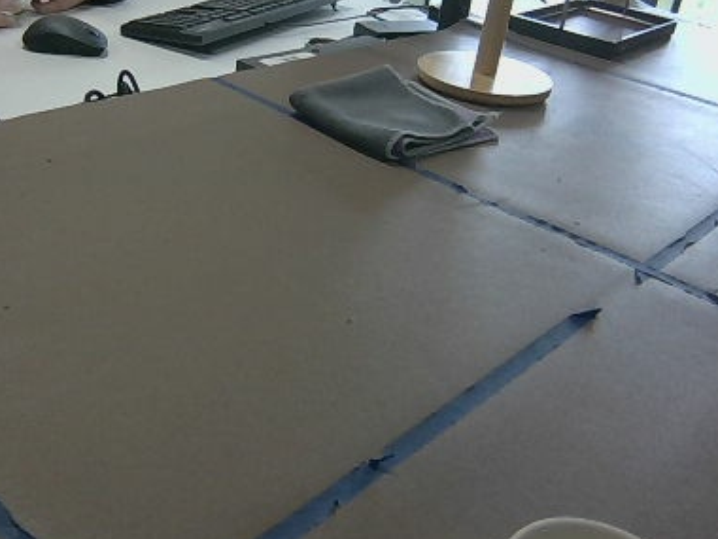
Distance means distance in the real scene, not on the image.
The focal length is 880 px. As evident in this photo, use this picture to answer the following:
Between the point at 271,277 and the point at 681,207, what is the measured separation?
0.328m

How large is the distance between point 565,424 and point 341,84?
1.284 feet

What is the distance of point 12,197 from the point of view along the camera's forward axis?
0.509 metres

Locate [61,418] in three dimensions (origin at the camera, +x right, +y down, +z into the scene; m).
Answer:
(-0.121, 0.061, 0.354)

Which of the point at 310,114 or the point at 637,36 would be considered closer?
the point at 310,114

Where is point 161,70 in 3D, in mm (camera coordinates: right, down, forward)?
(-245, -247, 1063)

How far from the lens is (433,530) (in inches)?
13.35

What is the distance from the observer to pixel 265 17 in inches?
49.45

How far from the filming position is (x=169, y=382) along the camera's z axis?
0.386 meters

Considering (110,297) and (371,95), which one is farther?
(371,95)

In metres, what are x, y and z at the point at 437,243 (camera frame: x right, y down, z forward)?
(0.047, -0.016, 0.543)

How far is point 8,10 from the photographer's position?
111.7 centimetres

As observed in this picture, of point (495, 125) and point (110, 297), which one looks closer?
point (110, 297)

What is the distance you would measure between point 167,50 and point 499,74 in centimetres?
50.0

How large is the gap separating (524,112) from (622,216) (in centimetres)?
19.9

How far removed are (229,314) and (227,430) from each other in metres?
0.086

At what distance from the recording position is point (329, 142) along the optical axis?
26.11 inches

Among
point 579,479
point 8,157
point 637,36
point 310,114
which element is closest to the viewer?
point 579,479

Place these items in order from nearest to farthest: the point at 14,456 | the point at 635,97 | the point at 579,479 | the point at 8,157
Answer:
the point at 14,456 → the point at 579,479 → the point at 8,157 → the point at 635,97

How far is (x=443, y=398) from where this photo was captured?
0.410 m

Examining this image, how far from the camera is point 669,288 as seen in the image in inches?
21.17

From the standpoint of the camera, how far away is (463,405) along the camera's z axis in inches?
16.04

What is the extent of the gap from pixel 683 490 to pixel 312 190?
0.295 meters
